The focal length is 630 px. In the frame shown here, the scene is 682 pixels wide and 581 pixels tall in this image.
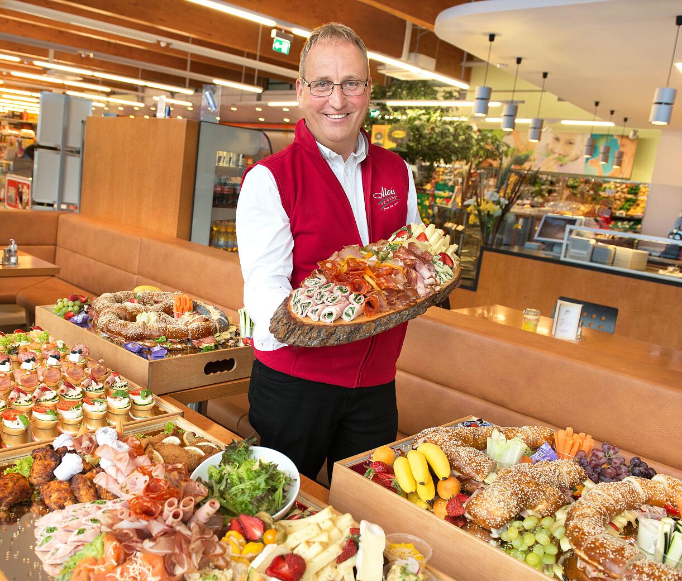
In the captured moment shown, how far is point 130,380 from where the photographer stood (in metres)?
2.64

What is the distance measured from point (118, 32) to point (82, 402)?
9.18 metres

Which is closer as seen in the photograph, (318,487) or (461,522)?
(461,522)

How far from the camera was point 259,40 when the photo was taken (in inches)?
403

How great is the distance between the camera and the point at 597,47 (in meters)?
6.75

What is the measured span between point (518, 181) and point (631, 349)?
17.9 ft

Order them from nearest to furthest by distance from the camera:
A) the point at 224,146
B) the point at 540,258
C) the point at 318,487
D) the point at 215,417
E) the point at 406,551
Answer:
the point at 406,551
the point at 318,487
the point at 215,417
the point at 224,146
the point at 540,258

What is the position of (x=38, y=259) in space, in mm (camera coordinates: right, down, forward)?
(-2426, -248, 5020)

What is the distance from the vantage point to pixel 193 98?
17188 millimetres

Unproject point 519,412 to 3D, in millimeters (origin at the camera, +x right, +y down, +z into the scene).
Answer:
(738, 502, 2586)

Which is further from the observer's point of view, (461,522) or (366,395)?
(366,395)

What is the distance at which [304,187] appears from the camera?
5.76 ft

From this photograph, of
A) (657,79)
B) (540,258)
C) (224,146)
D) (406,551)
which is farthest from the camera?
(657,79)

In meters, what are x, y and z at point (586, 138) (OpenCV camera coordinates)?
(5.22, -3.22, 13.30)

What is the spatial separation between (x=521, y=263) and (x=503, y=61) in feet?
10.6

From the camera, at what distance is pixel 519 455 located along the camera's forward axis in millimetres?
1716

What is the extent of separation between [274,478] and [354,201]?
858 mm

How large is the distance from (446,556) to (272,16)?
734 centimetres

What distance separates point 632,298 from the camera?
564cm

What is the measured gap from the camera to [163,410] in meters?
2.18

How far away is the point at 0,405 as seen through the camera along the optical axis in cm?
197

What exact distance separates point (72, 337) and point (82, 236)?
2.83m

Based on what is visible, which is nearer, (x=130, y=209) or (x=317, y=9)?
(x=130, y=209)
